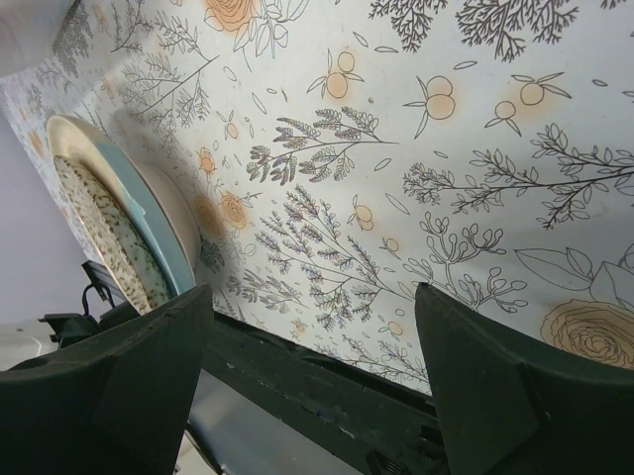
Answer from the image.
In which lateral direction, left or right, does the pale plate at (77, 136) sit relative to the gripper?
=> Left
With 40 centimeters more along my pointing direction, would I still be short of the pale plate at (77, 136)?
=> No
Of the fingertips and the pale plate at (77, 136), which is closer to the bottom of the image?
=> The fingertips
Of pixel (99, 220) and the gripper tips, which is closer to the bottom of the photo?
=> The gripper tips
